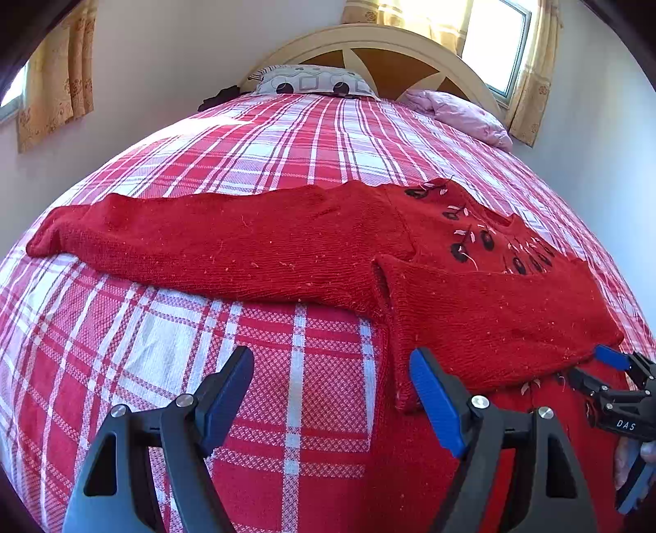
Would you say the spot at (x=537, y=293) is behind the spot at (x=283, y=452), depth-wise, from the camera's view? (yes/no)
yes

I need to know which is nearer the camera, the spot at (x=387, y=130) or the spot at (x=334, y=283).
spot at (x=334, y=283)

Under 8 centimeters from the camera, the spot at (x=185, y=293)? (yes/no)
no

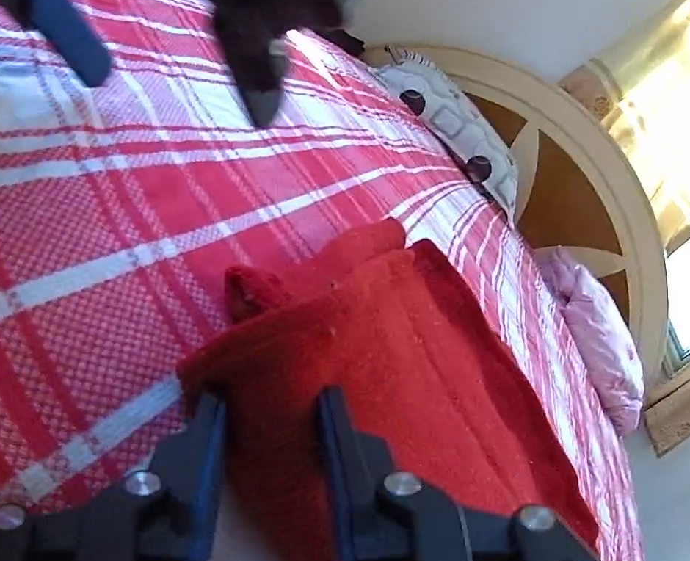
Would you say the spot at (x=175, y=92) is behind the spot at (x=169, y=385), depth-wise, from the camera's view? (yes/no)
yes

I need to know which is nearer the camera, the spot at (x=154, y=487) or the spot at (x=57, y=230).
spot at (x=154, y=487)

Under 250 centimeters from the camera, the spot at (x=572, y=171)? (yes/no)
yes

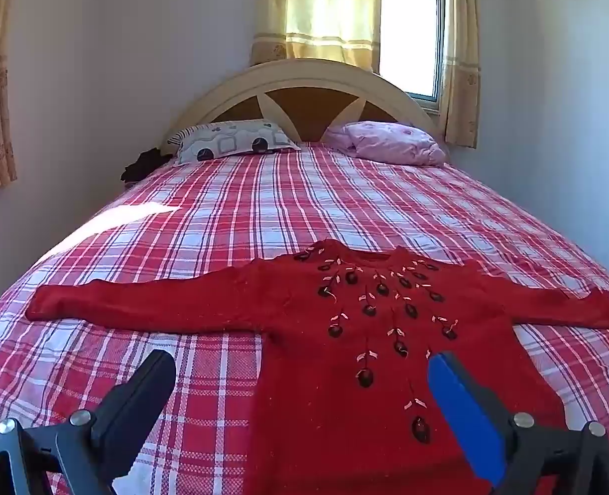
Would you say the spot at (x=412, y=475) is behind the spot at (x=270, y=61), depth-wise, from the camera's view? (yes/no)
no

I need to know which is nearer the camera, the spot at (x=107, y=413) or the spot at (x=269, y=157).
spot at (x=107, y=413)

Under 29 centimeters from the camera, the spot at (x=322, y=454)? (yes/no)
yes

